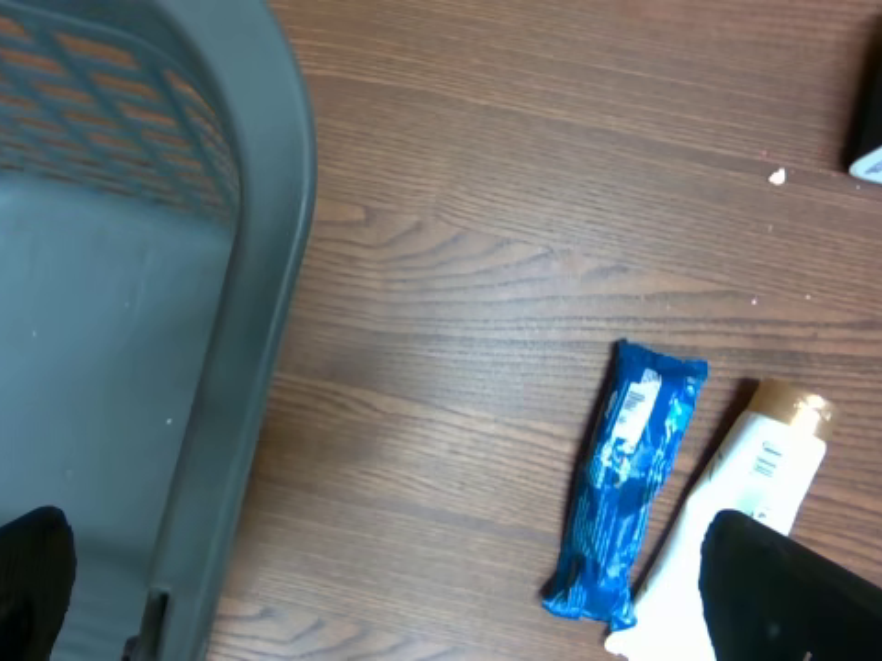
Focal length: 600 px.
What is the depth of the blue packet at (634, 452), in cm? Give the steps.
Actual size ≈ 18.0 cm
Opposite edges: (586, 618), (663, 355)
Apparent size = √((663 - 586)² + (618 - 355)²) = 274 px
Distance = focal length × actual size / apparent size = 600 × 18.0 / 274 = 39.4 cm
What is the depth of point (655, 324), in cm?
41.3
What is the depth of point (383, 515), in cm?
41.3
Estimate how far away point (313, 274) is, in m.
0.415
